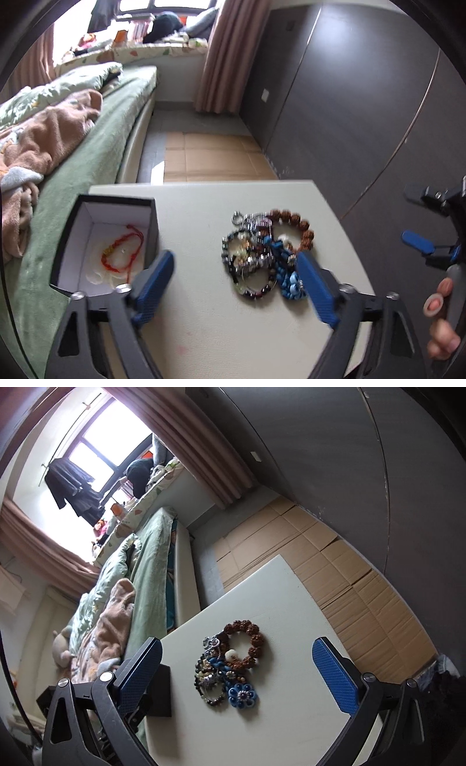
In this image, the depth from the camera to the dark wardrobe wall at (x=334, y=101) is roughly 0.623 meters.
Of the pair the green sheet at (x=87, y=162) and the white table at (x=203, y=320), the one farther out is the green sheet.
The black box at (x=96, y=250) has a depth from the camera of 0.170 meters.
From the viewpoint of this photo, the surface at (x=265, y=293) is 0.195 meters away.
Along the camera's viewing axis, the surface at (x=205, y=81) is 1.225 meters out.
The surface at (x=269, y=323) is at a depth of 0.174 meters.
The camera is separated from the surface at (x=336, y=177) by 0.684 meters.
